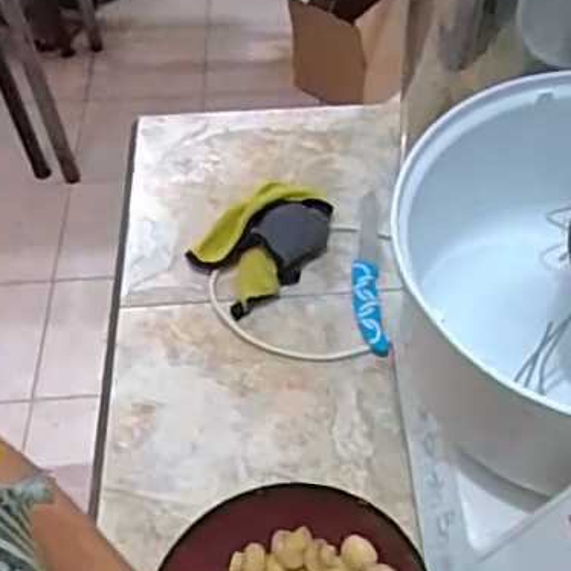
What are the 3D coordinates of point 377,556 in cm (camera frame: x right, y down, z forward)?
(5.9, 17.3, 53.0)

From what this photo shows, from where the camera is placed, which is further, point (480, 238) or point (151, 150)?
point (151, 150)

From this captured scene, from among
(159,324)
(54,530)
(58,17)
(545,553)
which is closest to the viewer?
(54,530)

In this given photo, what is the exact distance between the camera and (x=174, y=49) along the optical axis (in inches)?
92.73

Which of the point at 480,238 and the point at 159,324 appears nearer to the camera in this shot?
the point at 480,238

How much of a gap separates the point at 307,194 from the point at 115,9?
2041 millimetres

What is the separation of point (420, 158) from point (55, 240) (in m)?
1.511

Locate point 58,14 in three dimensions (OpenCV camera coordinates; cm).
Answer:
(-58.8, -70.6, 231.7)

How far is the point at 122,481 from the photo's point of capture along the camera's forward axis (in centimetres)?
62.9

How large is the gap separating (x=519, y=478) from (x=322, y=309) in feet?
0.851

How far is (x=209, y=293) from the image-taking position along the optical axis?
73.1 centimetres

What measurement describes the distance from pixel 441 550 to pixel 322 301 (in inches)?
10.23

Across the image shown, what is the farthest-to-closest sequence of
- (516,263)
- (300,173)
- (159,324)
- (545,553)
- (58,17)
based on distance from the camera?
1. (58,17)
2. (300,173)
3. (159,324)
4. (516,263)
5. (545,553)

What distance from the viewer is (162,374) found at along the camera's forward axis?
690 millimetres

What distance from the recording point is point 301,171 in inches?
32.85

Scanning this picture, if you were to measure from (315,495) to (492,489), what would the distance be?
112mm

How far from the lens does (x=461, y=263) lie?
0.643 meters

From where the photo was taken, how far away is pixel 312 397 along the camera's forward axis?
66.6 centimetres

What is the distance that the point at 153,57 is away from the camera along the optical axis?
2.362 meters

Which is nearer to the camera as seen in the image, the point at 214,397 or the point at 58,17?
the point at 214,397

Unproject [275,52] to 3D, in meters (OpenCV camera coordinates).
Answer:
(-0.023, -0.634, 2.359)

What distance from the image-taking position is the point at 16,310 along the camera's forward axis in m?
1.818

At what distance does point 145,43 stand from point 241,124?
1.646 meters
